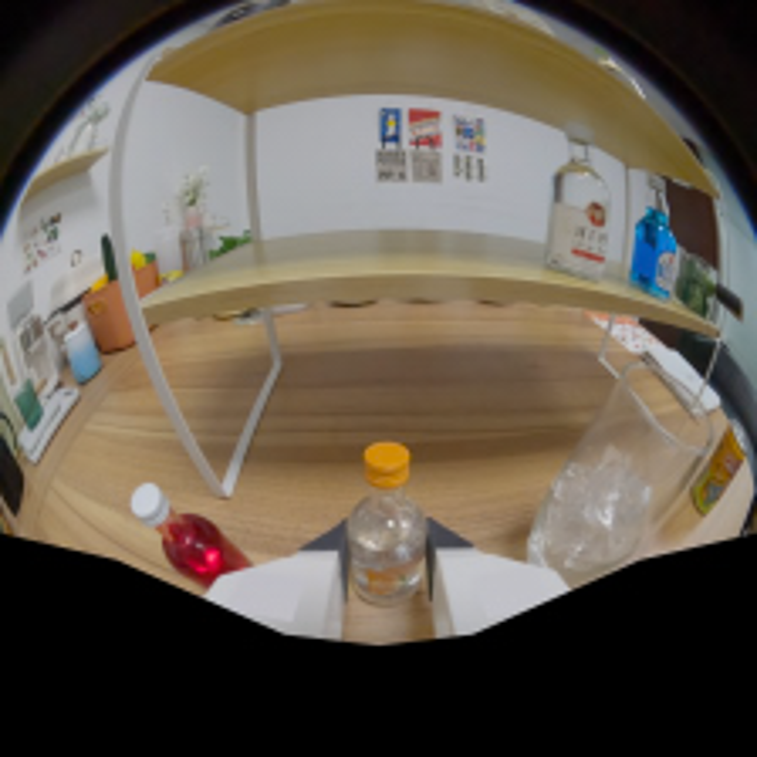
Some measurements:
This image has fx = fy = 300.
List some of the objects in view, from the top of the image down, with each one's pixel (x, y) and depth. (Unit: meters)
- clear liquor bottle: [579, 211], 0.104 m
- wooden shelf: [363, 265], 0.122 m
- red liquid bottle: [197, 549], 0.101 m

